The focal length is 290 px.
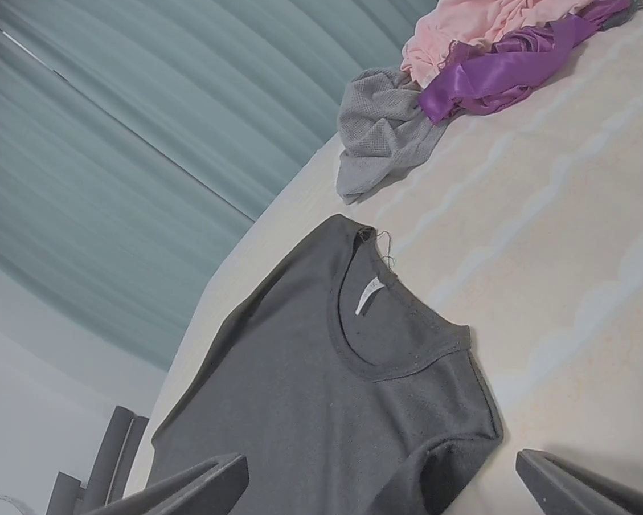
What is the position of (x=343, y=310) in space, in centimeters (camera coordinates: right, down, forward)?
(1.8, 4.3, 24.1)

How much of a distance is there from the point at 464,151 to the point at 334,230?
0.543 ft

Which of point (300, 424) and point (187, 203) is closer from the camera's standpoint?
point (300, 424)

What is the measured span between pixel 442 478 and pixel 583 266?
0.381ft

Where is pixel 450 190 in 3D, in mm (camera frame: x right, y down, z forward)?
(106, -59, 233)

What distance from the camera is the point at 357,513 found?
0.364ft

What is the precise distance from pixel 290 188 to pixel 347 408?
3.343 feet

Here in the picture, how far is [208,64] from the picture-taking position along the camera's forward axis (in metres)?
1.337

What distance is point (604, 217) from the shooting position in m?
0.106

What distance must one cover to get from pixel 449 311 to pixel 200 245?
1870 millimetres

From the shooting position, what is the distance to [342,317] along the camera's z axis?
23.6 cm

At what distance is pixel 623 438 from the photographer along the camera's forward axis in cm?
5.3

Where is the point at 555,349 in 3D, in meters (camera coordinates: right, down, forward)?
(0.097, 0.035, 0.094)

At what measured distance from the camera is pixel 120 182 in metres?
1.623

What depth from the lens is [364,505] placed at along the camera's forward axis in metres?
0.111

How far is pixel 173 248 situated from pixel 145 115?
794 mm

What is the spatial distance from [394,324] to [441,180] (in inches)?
5.95

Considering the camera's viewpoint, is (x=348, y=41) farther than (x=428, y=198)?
Yes

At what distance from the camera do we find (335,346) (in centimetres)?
21.7

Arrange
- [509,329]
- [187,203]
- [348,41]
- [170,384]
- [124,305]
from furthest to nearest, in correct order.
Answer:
[124,305]
[187,203]
[348,41]
[170,384]
[509,329]

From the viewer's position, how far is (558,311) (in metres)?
0.102

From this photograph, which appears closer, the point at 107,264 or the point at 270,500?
the point at 270,500

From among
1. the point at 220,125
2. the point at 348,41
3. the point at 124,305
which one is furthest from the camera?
the point at 124,305
